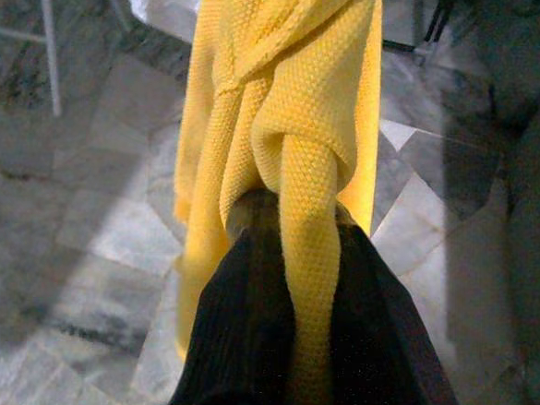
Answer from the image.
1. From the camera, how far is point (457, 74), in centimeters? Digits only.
107.7
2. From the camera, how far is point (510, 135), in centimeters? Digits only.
92.7
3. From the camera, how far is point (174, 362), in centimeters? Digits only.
67.1
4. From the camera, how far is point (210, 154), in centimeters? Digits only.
9.2
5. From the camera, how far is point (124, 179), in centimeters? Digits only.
87.5
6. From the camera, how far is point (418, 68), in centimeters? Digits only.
109.3
